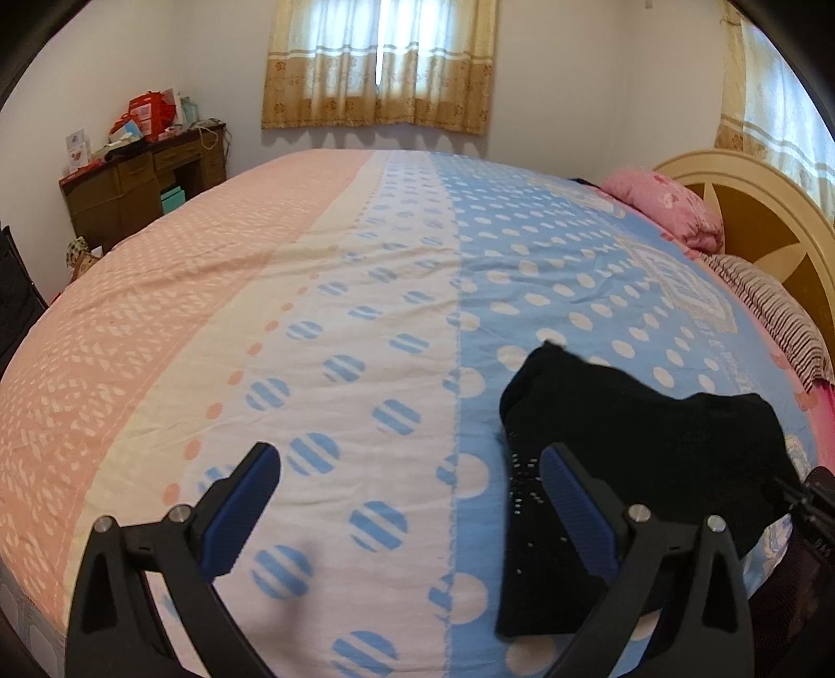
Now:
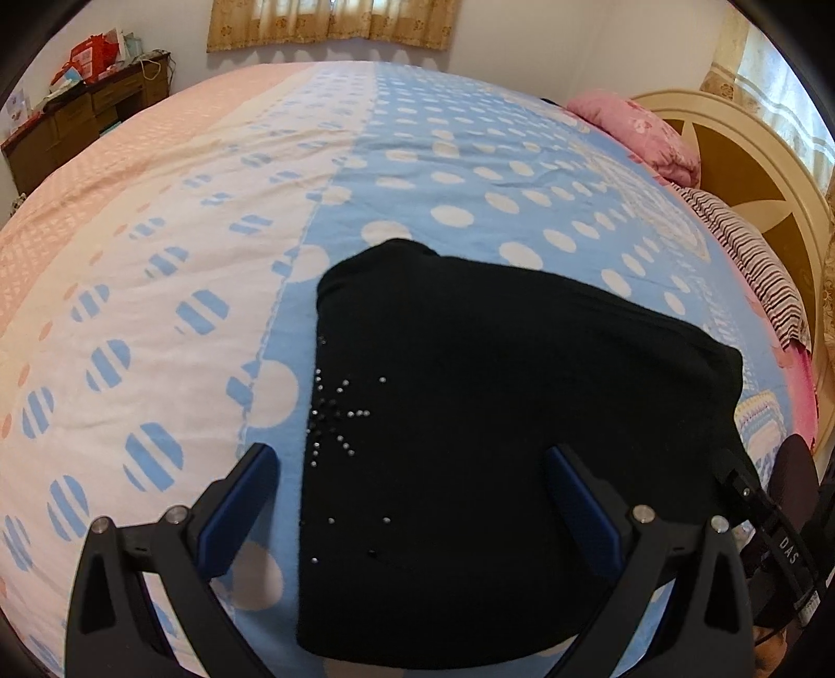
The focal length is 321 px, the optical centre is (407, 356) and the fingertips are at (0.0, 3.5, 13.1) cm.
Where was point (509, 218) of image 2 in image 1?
[588, 334]
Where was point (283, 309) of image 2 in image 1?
[463, 418]
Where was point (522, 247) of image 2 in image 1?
[600, 361]
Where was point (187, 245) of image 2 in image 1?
[358, 356]
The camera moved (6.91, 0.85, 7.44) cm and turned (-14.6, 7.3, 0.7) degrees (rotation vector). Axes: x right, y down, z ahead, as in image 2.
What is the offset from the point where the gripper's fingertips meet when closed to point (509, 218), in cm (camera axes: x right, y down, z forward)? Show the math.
In image 1: (588, 334)
Lens distortion: too large to triangulate
Depth by eye ≈ 23.4 cm
Right of the camera ≈ 8.3 cm
Down from the camera ≈ -11.3 cm
Offset = (right, down, depth) − fingertips = (8.3, -11.3, 23.4) − (0.0, 3.5, 13.1) = (8.3, -14.8, 10.3) cm
Between the fingers? no
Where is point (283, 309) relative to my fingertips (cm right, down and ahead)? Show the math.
In image 1: (463, 418)
Lens distortion: small
Without the rotation = (463, 418) rotated by (14.6, -7.3, -0.7) degrees = (421, 335)
Parallax in x = 421 − 283 = 138 px
Pixels from centre = 421 − 407 = 14 px
Depth = (focal length × move right − pixels from centre × move ahead) / parallax = (321 × 6.91 − 14 × 7.44) / 138 = (2218.11 − 104.16) / 138 = 2113.95 / 138 = 15.3 cm
Right of the camera ≈ -6.4 cm
Down from the camera ≈ -2.4 cm
Offset = (right, down, depth) − fingertips = (-6.4, -2.4, 15.3) − (0.0, 3.5, 13.1) = (-6.4, -5.9, 2.2) cm
Between the fingers? no
